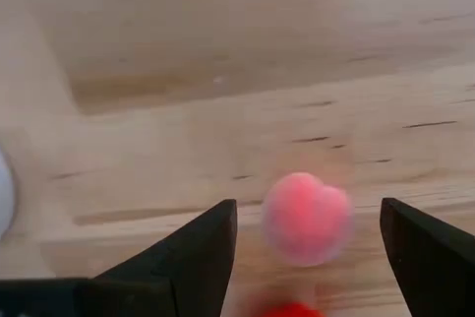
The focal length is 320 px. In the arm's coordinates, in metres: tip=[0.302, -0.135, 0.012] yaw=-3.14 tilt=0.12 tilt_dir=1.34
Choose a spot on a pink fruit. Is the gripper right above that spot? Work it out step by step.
Pink fruit: pixel (305, 217)
Where the gripper would land: (309, 182)
Offset right in the image ≈ -0.002 m
Offset up in the image ≈ -0.013 m
Image right, in the arm's axes = (cos(yaw), sin(yaw)) = (cos(-3.14), sin(-3.14)) = (-1.000, -0.002)
Image up, in the arm's axes = (-sin(yaw), cos(yaw)) = (0.002, -1.000)
Move = offset right × image right + offset up × image up = -0.002 × (-1.000, -0.002) + (-0.013) × (0.002, -1.000) = (0.002, 0.013) m
Target = tip + move = (0.302, -0.135) + (0.002, 0.013) = (0.304, -0.122) m
Length of the move = √(0.002² + 0.013²) = 0.013 m
Lined up (within 0.02 m)? 0.013 < 0.02, so yes
